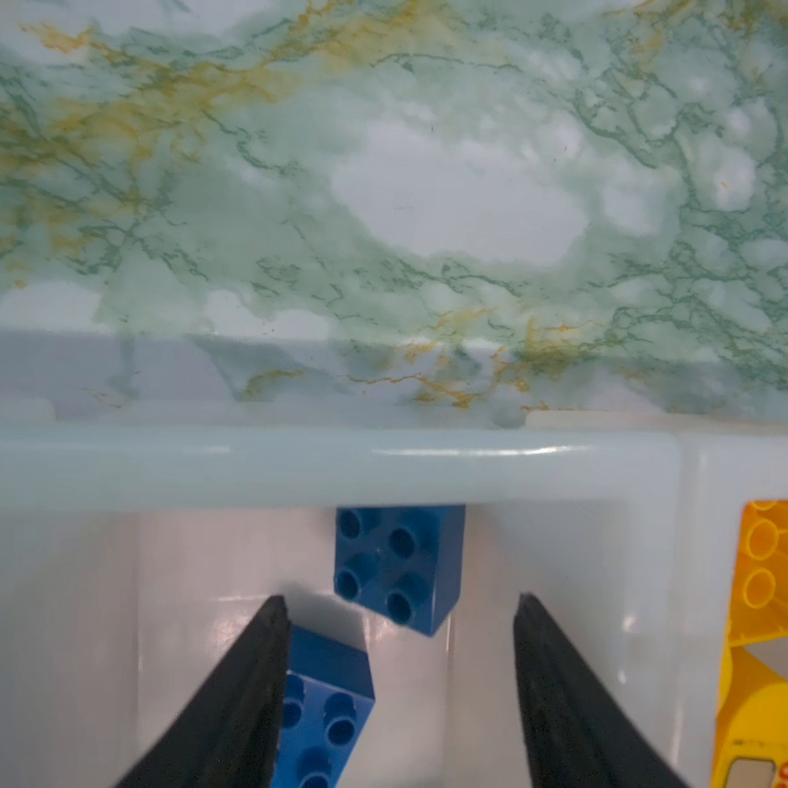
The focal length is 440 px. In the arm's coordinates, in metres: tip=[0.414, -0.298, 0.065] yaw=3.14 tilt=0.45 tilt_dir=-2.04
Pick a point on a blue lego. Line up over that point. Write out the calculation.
Blue lego: pixel (417, 584)
Spot straight below the gripper: (378, 575)
Error right in the picture ≈ 0.009 m
Error up in the picture ≈ -0.001 m
Picture right, in the arm's axes = (cos(yaw), sin(yaw)) = (cos(3.14), sin(3.14)) = (-1.000, 0.002)
Picture up, in the arm's axes = (-sin(yaw), cos(yaw)) = (-0.002, -1.000)
Move = error right × picture right + error up × picture up = 0.009 × (-1.000, 0.002) + (-0.001) × (-0.002, -1.000) = (-0.009, 0.001) m
New position = tip + move = (0.414, -0.298) + (-0.009, 0.001) = (0.405, -0.297) m
Distance to move = √((-0.009)² + 0.001²) = 0.009 m
Lined up to begin with (within 0.02 m)? 0.009 < 0.02, so yes
